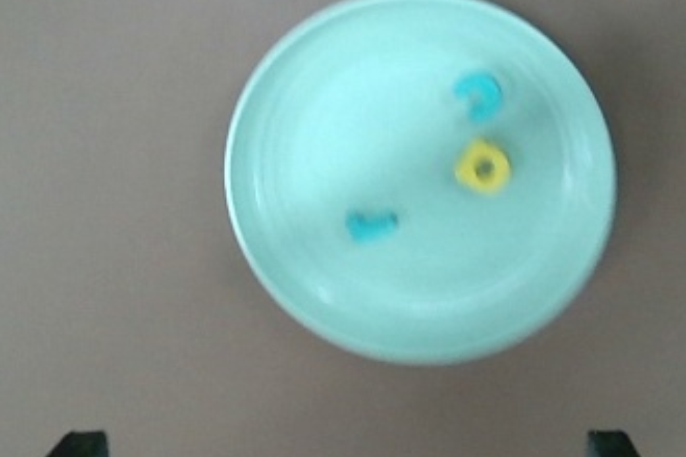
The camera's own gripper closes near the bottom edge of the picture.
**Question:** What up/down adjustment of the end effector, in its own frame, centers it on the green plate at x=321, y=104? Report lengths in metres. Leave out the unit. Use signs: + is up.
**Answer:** 0.060

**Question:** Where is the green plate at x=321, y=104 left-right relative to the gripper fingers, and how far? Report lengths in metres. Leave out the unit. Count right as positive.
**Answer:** -0.032

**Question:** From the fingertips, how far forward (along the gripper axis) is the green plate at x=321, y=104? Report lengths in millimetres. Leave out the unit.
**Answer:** 260

